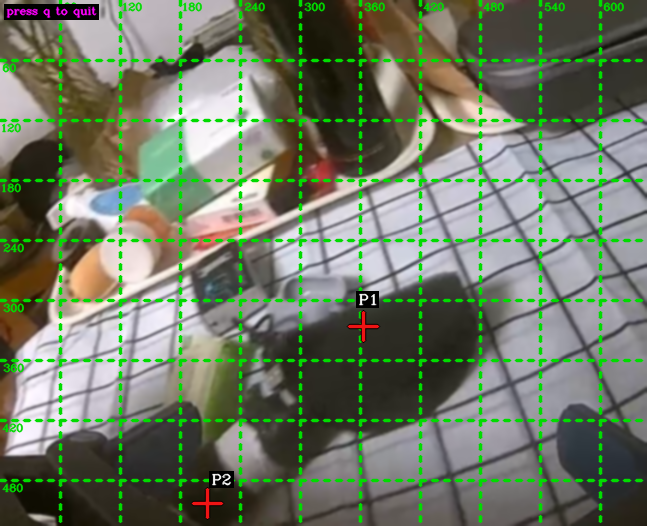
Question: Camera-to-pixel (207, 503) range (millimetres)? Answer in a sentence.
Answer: The depth is 300 mm.

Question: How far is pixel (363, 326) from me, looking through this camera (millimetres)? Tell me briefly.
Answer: Maybe 311 mm.

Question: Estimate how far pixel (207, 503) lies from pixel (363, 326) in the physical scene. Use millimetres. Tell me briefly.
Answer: Approximately 139 mm.

